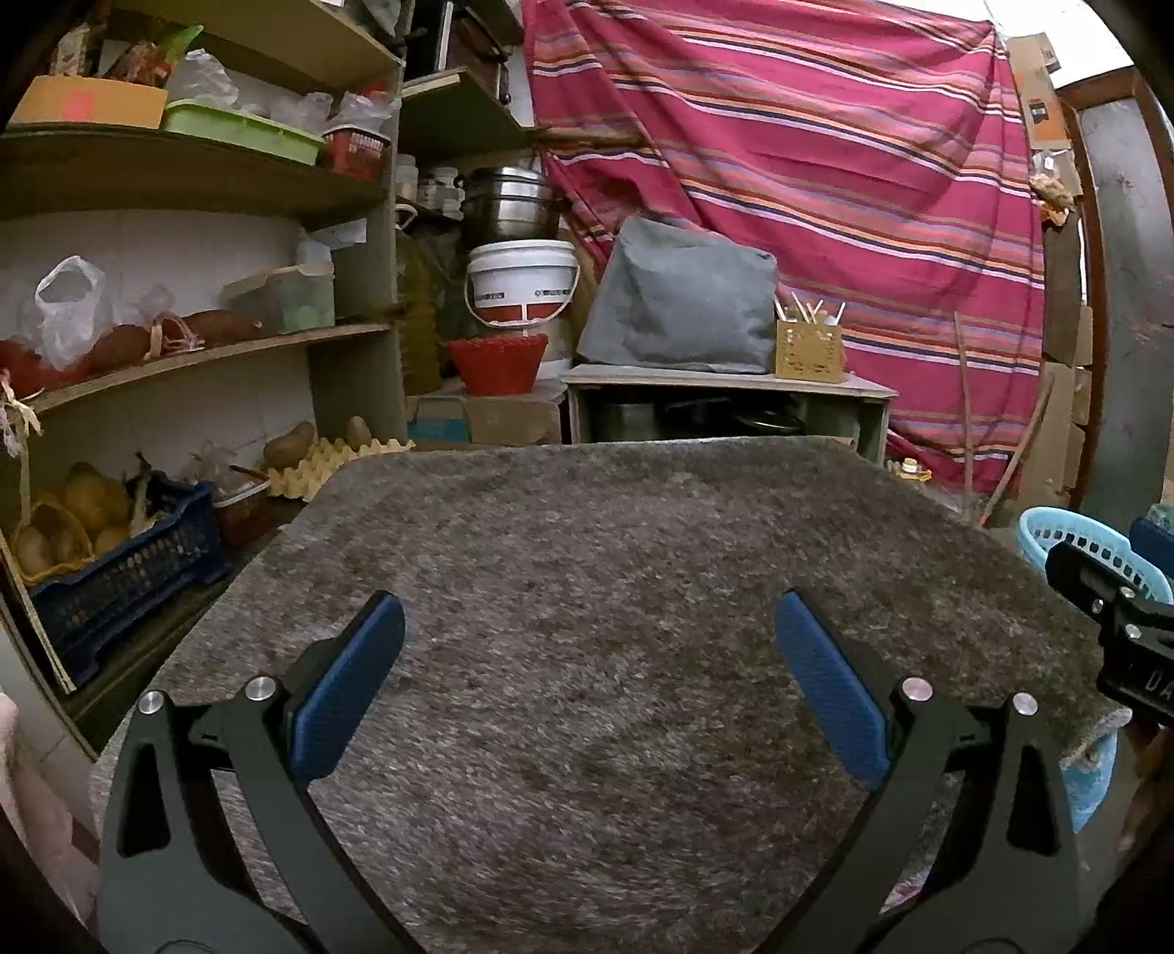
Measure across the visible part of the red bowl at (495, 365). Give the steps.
Physical size ~ 18.7 cm
Edges: (458, 369), (540, 362)
Size in the image = sqrt((540 - 458)**2 + (369 - 362)**2) = 82 px
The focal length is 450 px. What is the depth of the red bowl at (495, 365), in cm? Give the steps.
Distance = focal length * physical size / size in the image = 450 * 18.7 / 82 = 102.6 cm
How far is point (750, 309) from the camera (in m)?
0.95
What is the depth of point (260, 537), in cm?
57.4
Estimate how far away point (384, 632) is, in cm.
9.7
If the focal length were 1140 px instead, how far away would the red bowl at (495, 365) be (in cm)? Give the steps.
Distance = focal length * physical size / size in the image = 1140 * 18.7 / 82 = 260.0 cm
